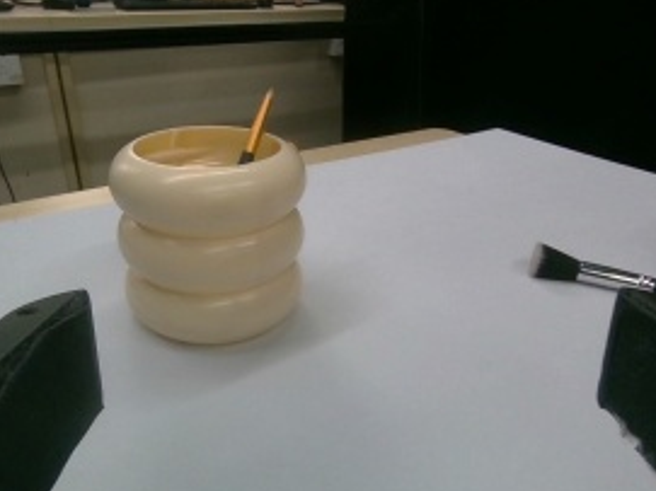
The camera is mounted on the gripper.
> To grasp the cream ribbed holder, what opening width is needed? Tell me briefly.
About 9.5 cm, judging by the image.
